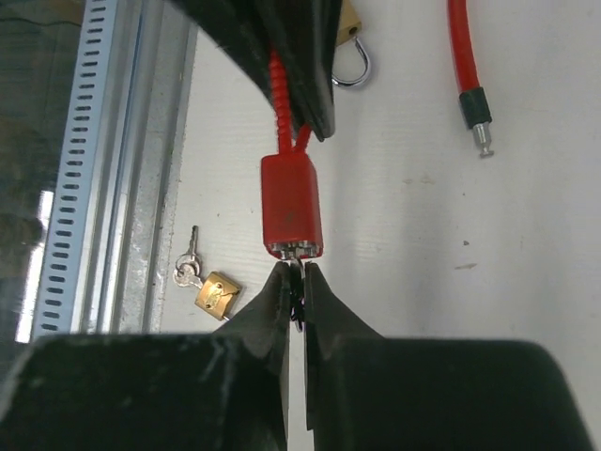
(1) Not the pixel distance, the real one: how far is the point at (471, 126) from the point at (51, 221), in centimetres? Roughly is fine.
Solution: 37 centimetres
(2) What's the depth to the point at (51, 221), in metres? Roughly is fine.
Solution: 0.34 metres
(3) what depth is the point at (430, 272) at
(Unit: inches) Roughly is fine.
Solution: 10 inches
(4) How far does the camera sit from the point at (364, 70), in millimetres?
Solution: 284 millimetres
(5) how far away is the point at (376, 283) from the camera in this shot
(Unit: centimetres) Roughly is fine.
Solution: 27 centimetres
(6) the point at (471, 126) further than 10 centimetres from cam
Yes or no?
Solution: Yes
